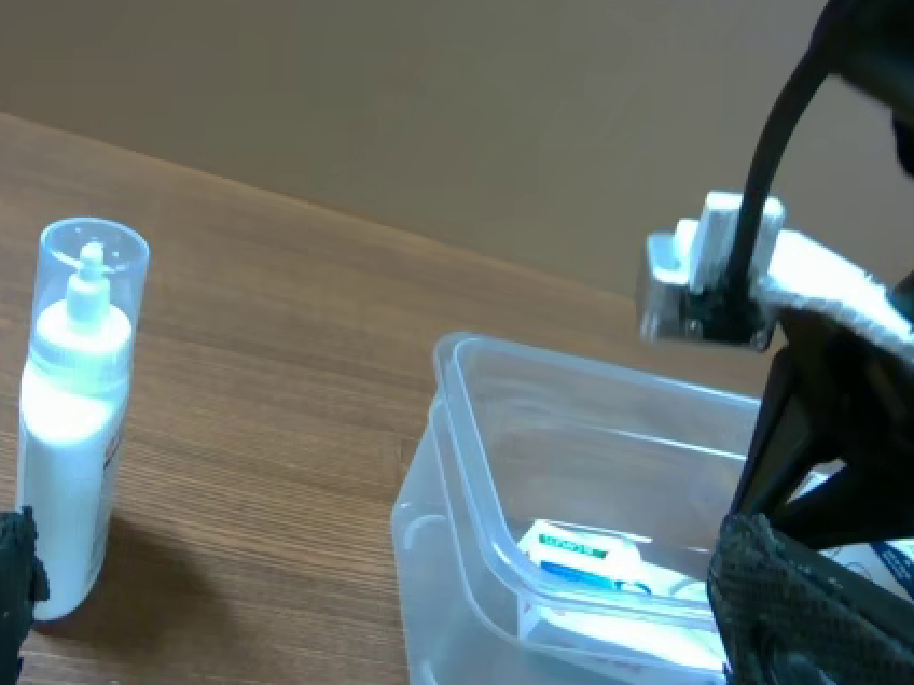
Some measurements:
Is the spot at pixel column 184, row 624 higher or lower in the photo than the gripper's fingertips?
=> In the photo, the spot at pixel column 184, row 624 appears lower than the gripper's fingertips.
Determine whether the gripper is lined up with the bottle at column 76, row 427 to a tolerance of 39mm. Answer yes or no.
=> No
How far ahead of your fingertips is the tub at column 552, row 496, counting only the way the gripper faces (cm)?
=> That'd be 20cm.
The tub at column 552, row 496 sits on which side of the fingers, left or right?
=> I'm going with right.
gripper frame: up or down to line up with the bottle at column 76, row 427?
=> The gripper should go down.
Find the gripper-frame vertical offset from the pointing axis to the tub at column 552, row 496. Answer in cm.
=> Move the gripper 17cm down.
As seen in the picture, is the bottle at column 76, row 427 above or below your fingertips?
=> In the picture, the bottle at column 76, row 427 is above the fingertips.
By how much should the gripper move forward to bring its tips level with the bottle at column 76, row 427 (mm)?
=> About 90mm.
